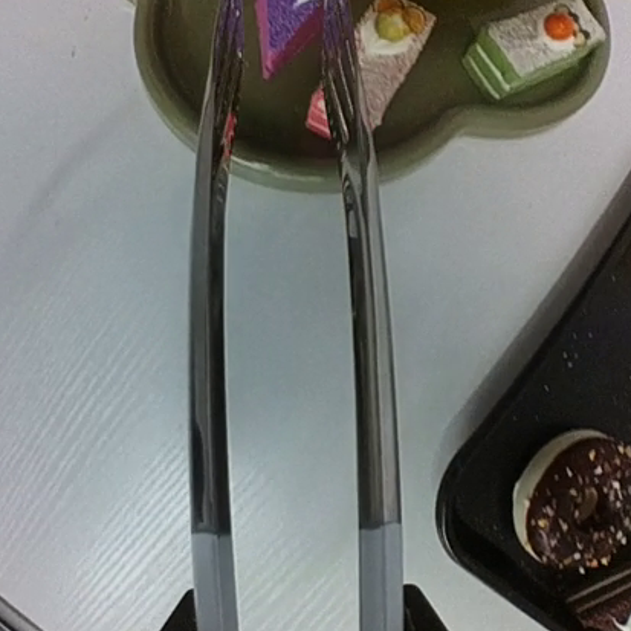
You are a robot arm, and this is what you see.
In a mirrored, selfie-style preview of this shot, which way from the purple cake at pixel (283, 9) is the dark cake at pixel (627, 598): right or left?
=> left
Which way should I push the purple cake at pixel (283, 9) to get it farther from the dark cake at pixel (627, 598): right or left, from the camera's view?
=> left
